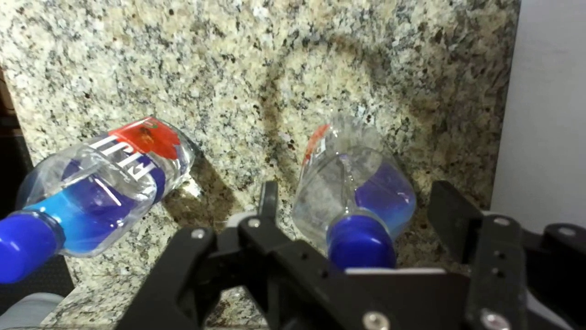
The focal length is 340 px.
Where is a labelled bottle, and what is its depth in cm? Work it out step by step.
Position in the image: (92, 188)
Opposite edges: (70, 147), (110, 245)
Span in pixels = √((110 − 70)² + (245 − 147)²) = 106 px
True span ≈ 6.7 cm
Depth = focal length × true span / span in pixels = 340 × 6.7 / 106 = 21.5 cm
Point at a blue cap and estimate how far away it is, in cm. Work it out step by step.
Position in the image: (29, 244)
Opposite edges: (29, 214), (29, 273)
Span in pixels = 273 − 214 = 59 px
True span ≈ 3.0 cm
Depth = focal length × true span / span in pixels = 340 × 3.0 / 59 = 17.3 cm
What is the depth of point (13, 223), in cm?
16.6
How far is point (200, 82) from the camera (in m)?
0.305
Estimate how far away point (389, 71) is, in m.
0.291
